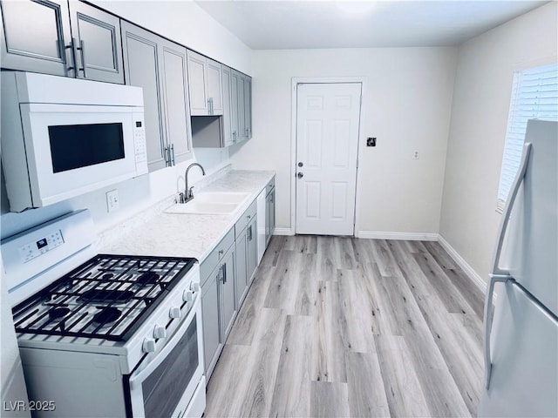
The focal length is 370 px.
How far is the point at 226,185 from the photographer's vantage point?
4070mm

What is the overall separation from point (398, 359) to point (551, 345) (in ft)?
4.90

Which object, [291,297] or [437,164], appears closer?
[291,297]

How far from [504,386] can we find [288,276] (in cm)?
255

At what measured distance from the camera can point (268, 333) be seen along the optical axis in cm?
292

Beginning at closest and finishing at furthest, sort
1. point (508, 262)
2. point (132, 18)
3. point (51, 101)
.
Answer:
point (51, 101), point (508, 262), point (132, 18)

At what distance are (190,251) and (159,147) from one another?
2.11ft

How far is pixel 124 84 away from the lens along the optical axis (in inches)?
69.9

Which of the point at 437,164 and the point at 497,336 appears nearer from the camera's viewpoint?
the point at 497,336

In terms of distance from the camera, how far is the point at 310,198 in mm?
5207

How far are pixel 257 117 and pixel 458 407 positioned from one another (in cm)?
398

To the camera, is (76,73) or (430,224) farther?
(430,224)

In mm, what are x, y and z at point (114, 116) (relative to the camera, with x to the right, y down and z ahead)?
(-710, -401, 1588)

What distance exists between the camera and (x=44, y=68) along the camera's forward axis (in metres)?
1.27

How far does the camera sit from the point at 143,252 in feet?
6.73

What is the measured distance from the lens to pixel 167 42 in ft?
7.38

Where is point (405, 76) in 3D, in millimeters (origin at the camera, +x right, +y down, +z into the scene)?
(1610, -1687, 4664)

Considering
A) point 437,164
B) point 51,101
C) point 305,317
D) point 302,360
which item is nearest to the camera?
point 51,101

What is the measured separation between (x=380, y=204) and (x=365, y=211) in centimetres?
22

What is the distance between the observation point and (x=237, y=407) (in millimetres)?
2193

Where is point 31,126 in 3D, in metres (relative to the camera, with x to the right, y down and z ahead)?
(-0.78, -0.26, 1.16)

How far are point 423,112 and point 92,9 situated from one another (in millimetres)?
4161

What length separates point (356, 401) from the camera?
2.23 meters
